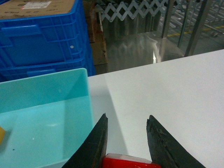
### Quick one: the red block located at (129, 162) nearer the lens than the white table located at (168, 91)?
Yep.

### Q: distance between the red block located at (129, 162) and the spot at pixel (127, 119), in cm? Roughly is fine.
My estimate is 31 cm.

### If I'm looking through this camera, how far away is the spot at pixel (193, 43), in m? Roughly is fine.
It's about 0.98 m away.

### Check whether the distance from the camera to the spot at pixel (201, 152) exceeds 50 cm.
Nope.

